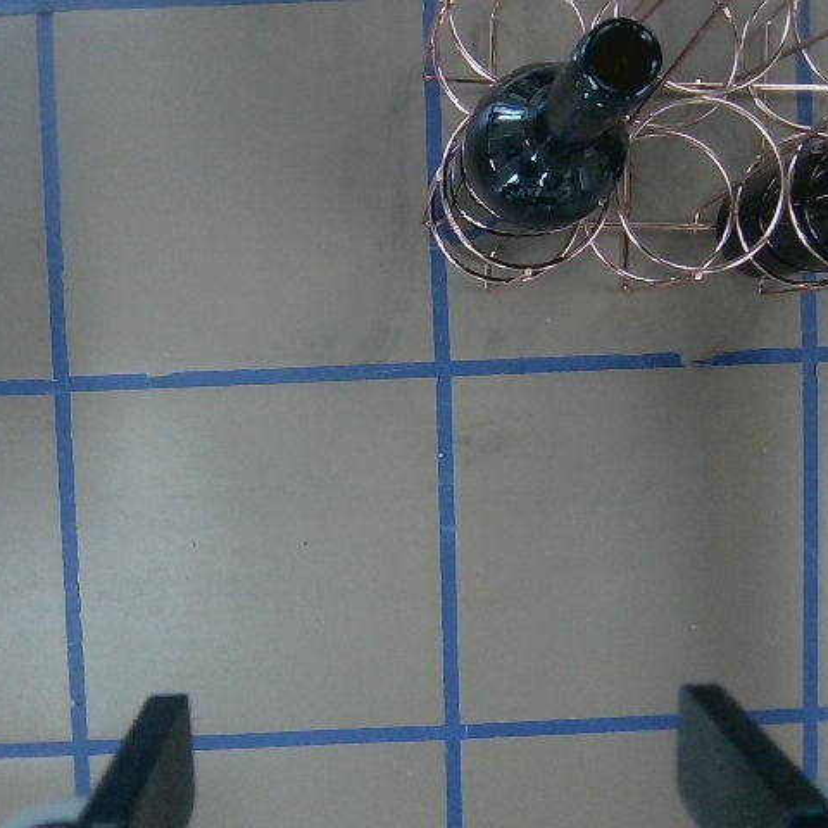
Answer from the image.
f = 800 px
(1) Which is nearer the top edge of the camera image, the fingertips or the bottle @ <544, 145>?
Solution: the bottle @ <544, 145>
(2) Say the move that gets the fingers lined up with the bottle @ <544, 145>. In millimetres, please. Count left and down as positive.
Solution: -57, -151
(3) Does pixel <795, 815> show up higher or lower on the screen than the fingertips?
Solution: lower
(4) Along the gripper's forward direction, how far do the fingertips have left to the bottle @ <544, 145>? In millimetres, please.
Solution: 174
